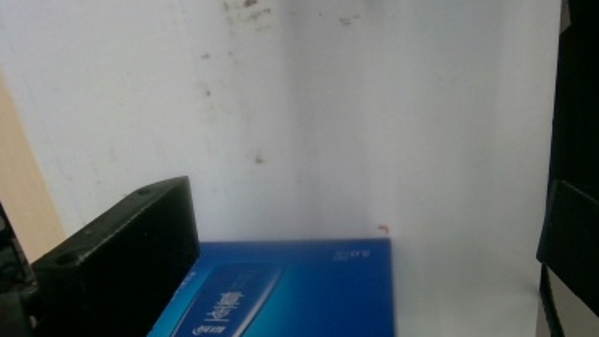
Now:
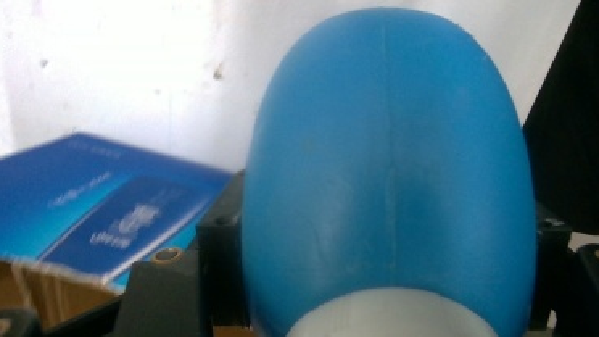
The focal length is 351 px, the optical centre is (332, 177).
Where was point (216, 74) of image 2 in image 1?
[257, 160]
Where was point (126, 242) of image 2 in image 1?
[222, 327]
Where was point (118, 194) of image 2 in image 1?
[205, 287]
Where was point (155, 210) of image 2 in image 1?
[238, 294]
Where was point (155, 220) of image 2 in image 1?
[240, 300]
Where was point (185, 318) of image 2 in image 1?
on the gripper
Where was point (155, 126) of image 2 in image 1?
[220, 219]
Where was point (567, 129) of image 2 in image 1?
out of view
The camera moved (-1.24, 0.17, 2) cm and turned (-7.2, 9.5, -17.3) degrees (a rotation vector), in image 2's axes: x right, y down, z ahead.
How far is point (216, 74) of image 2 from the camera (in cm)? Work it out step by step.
In image 1: (257, 160)
Lens distortion: small
Corrected for the turn = (257, 160) rotated by (7.2, -9.5, 17.3) degrees = (208, 82)
Parallax in x = 208 - 216 = -8 px, too small to triangulate
Depth by eye: about 29.1 cm
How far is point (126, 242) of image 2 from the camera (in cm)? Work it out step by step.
In image 1: (222, 327)
Lens distortion: small
Corrected for the turn = (222, 327) rotated by (7.2, -9.5, 17.3) degrees = (125, 238)
Parallax in y = 238 - 242 = -4 px, too small to triangulate
Depth by eye: about 20.9 cm
